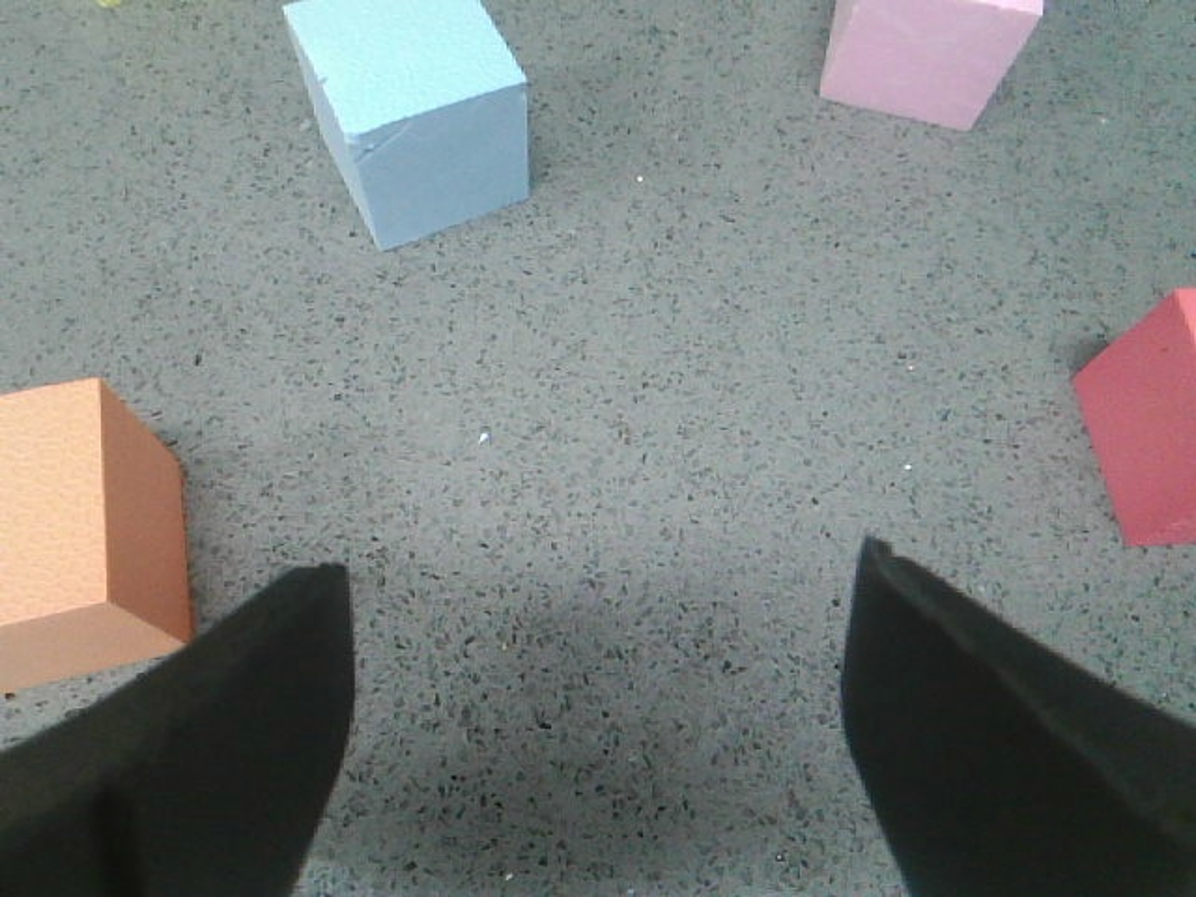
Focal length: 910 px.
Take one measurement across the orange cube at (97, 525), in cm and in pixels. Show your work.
Actual size: about 8.2 cm
Edge pixels: (97, 380), (97, 669)
Size in pixels = 669 - 380 = 289 px
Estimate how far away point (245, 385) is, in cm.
30.5
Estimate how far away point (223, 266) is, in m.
0.324
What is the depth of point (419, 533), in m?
0.287
